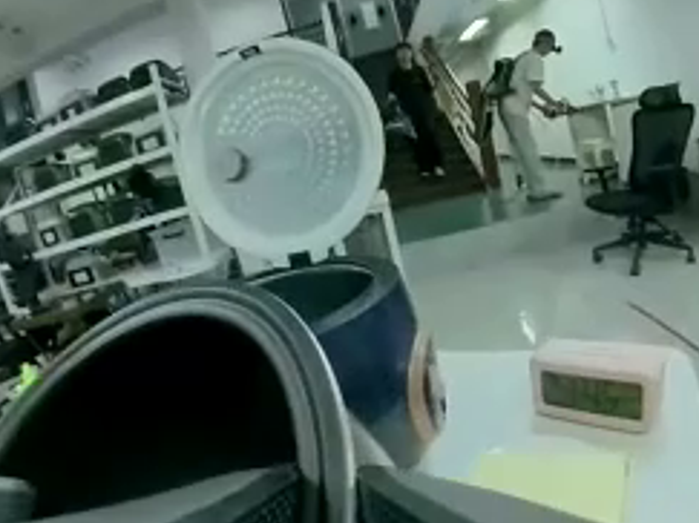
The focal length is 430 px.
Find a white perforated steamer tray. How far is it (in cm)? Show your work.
Pixel: (280, 133)
Edges: (283, 41), (283, 257)
Size in pixels = 257 − 41 = 216 px
Real size ≈ 26.3 cm
Distance from the camera = focal length × real size / size in pixels = 430 × 26.3 / 216 = 52.4 cm
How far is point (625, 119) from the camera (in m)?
3.351
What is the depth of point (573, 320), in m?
2.071
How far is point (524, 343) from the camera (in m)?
2.005
